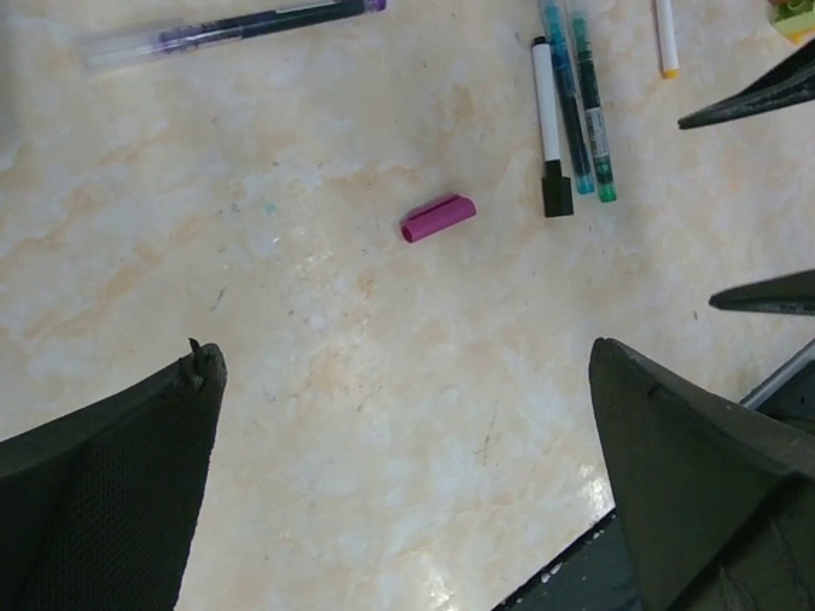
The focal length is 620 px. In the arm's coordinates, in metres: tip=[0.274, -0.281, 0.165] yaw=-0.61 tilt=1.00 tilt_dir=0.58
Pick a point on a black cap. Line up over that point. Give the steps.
Black cap: pixel (558, 186)
Spot straight below the gripper: (244, 326)
Offset right in the image ≈ 0.178 m
Offset up in the image ≈ 0.078 m
Image right, in the arm's axes = (cos(yaw), sin(yaw)) = (cos(-0.61), sin(-0.61)) = (0.820, -0.573)
Image up, in the arm's axes = (-sin(yaw), cos(yaw)) = (0.573, 0.820)
Move = offset right × image right + offset up × image up = 0.178 × (0.820, -0.573) + 0.078 × (0.573, 0.820) = (0.191, -0.038) m
Target = tip + move = (0.274, -0.281) + (0.191, -0.038) = (0.465, -0.319) m
Length of the move = √(0.191² + (-0.038)²) = 0.195 m
Lined up to begin with (within 0.02 m)? 0.195 ≥ 0.02, so no
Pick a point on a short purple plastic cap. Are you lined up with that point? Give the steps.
Short purple plastic cap: pixel (453, 208)
Spot straight below the gripper: (244, 326)
Offset right in the image ≈ 0.105 m
Offset up in the image ≈ 0.060 m
Image right, in the arm's axes = (cos(yaw), sin(yaw)) = (cos(-0.61), sin(-0.61)) = (0.820, -0.573)
Image up, in the arm's axes = (-sin(yaw), cos(yaw)) = (0.573, 0.820)
Move = offset right × image right + offset up × image up = 0.105 × (0.820, -0.573) + 0.060 × (0.573, 0.820) = (0.120, -0.011) m
Target = tip + move = (0.274, -0.281) + (0.120, -0.011) = (0.394, -0.292) m
Length of the move = √(0.120² + (-0.011)²) = 0.121 m
Lined up (within 0.02 m)? 0.121 ≥ 0.02, so no
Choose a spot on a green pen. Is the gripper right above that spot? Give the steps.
Green pen: pixel (590, 101)
Spot straight below the gripper: (244, 326)
Offset right in the image ≈ 0.206 m
Offset up in the image ≈ 0.133 m
Image right, in the arm's axes = (cos(yaw), sin(yaw)) = (cos(-0.61), sin(-0.61)) = (0.820, -0.573)
Image up, in the arm's axes = (-sin(yaw), cos(yaw)) = (0.573, 0.820)
Move = offset right × image right + offset up × image up = 0.206 × (0.820, -0.573) + 0.133 × (0.573, 0.820) = (0.245, -0.009) m
Target = tip + move = (0.274, -0.281) + (0.245, -0.009) = (0.519, -0.290) m
Length of the move = √(0.245² + (-0.009)²) = 0.245 m
Lined up (within 0.02 m)? 0.245 ≥ 0.02, so no
